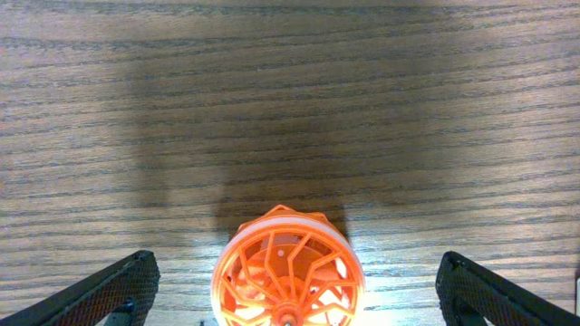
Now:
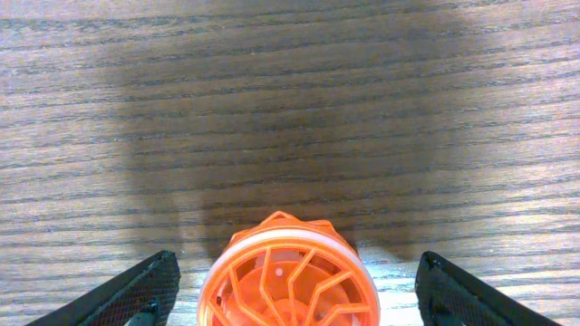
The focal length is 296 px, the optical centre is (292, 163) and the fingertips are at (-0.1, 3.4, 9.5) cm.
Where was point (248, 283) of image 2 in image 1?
[255, 262]
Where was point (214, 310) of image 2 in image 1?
[226, 284]
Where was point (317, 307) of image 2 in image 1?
[312, 281]
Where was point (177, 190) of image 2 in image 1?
[190, 186]
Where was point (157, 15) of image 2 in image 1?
[177, 38]
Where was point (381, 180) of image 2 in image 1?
[368, 178]
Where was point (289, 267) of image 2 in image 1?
[289, 249]
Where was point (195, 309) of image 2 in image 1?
[206, 290]
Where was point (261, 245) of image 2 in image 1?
[265, 230]
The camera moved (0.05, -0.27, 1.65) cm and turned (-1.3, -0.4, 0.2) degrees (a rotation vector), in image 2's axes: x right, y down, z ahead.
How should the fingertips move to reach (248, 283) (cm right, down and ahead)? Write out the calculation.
In image 1: (255, 262)
Lens distortion: small
With the camera's turn undone = (255, 262) rotated by (1.3, 0.4, -0.2) degrees = (258, 255)
Parallax in y = 255 − 283 = -28 px
Pixels from centre = 255 − 163 = 92 px
Depth = (focal length × move down − pixels from centre × move ahead) ÷ parallax = (296 × (-0.27) − 92 × 1.65) ÷ (-28) = (-79.92 − 151.8) ÷ (-28) = -231.72 ÷ (-28) = 8.3 cm
Right of the camera = (x − centre x) × depth ÷ focal length = (248 − 292) × 8.3 ÷ 296 = -1.2 cm
Down from the camera = (y − centre y) × depth ÷ focal length = (283 − 163) × 8.3 ÷ 296 = 3.4 cm
Offset = (right, down, depth) − fingertips = (-1.2, 3.4, 8.3) − (-0.1, 3.4, 9.5) = (-1.1, 0.0, -1.2) cm
Between the fingers? yes
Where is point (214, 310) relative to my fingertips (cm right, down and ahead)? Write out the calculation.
In image 1: (226, 284)
Lens distortion: small
With the camera's turn undone = (226, 284) rotated by (1.3, 0.4, -0.2) degrees = (229, 276)
Parallax in y = 276 − 310 = -34 px
Pixels from centre = 276 − 163 = 113 px
Depth = (focal length × move down − pixels from centre × move ahead) ÷ parallax = (296 × (-0.27) − 113 × 1.65) ÷ (-34) = (-79.92 − 186.45) ÷ (-34) = -266.37 ÷ (-34) = 7.8 cm
Right of the camera = (x − centre x) × depth ÷ focal length = (214 − 292) × 7.8 ÷ 296 = -2.1 cm
Down from the camera = (y − centre y) × depth ÷ focal length = (310 − 163) × 7.8 ÷ 296 = 3.9 cm
Offset = (right, down, depth) − fingertips = (-2.1, 3.9, 7.8) − (-0.1, 3.4, 9.5) = (-2.0, 0.5, -1.7) cm
Between the fingers? yes
